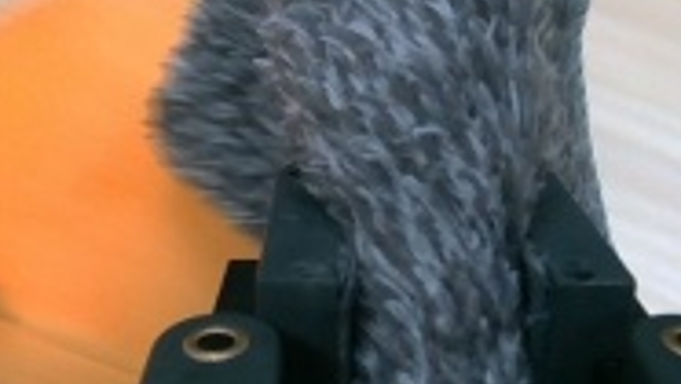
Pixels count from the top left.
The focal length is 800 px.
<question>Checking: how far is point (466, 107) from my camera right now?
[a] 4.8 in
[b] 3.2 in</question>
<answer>b</answer>
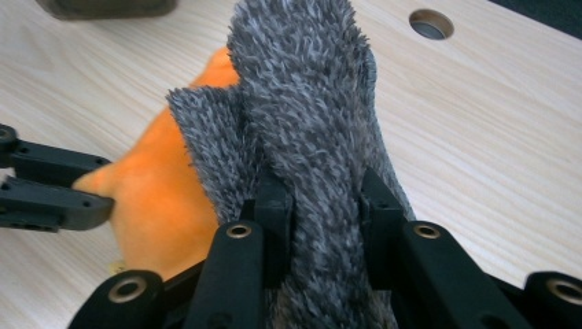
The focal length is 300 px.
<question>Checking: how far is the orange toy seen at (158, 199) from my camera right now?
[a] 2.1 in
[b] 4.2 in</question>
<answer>b</answer>
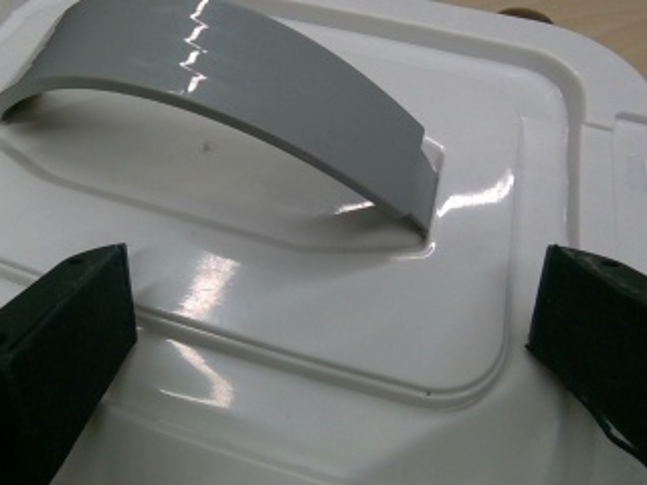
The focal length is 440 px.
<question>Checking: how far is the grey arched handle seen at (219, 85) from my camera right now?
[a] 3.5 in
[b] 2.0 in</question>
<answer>a</answer>
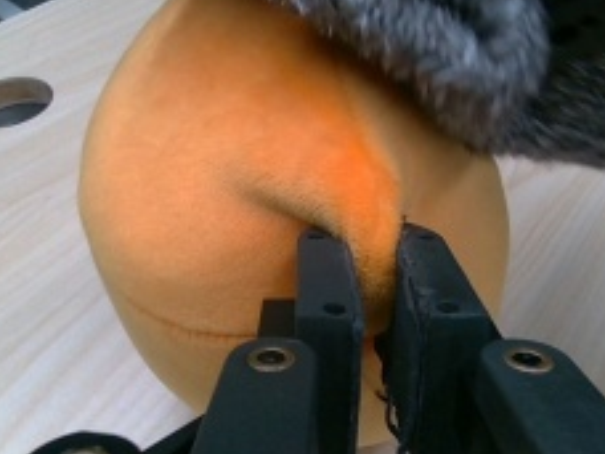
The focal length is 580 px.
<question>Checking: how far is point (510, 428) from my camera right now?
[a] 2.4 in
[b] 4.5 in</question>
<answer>a</answer>
